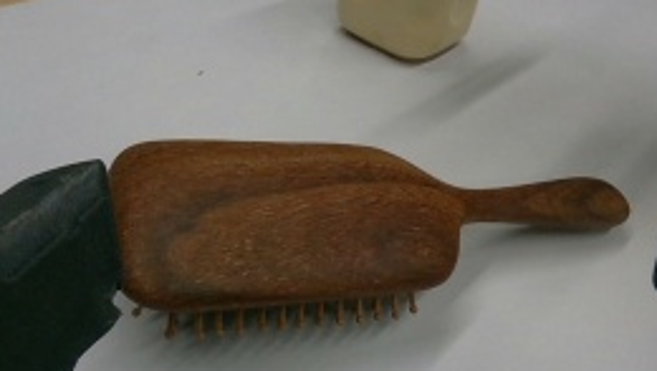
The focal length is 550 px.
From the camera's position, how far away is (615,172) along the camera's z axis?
317 millimetres

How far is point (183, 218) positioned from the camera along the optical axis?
0.179m

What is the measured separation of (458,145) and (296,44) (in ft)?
0.464

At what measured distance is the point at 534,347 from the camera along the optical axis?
218mm

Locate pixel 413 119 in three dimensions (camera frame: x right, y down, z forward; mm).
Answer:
(51, -40, 333)

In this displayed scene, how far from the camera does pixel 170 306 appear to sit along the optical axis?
0.167 meters

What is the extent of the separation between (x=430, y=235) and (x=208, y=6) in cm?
29.1

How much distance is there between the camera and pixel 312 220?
19.3cm

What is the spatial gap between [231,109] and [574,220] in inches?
7.61

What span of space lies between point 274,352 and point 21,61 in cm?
24.5

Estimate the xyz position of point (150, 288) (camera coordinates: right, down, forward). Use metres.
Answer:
(-0.053, 0.031, 0.165)

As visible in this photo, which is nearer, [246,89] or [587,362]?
[587,362]

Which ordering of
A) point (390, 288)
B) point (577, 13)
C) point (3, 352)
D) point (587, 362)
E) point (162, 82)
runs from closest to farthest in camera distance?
point (3, 352) → point (390, 288) → point (587, 362) → point (162, 82) → point (577, 13)

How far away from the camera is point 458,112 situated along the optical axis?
1.134 feet

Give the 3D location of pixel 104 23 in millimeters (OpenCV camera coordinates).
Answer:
(-151, -109, 378)

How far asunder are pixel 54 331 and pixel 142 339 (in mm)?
140

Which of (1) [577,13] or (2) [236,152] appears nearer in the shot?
(2) [236,152]

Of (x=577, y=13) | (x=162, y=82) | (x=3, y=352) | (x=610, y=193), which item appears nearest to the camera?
(x=3, y=352)

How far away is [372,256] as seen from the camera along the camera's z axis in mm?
192

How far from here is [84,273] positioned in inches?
3.06

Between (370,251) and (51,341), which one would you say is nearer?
(51,341)

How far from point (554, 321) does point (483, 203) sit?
0.059 meters

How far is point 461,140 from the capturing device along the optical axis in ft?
1.061
